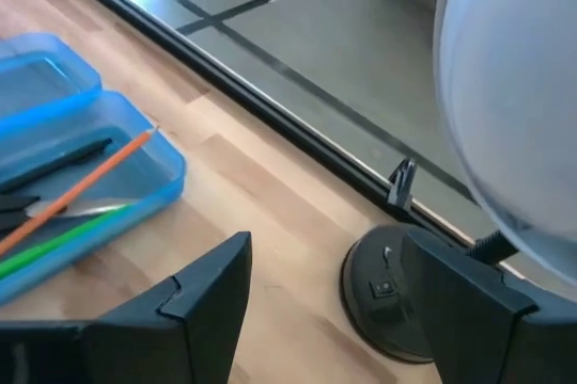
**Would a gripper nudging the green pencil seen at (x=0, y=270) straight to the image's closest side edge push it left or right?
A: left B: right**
A

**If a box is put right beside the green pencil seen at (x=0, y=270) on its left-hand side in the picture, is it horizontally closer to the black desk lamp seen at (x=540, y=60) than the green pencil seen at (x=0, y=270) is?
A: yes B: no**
B

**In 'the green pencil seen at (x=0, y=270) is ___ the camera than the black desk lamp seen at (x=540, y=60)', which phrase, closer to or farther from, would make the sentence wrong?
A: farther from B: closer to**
B

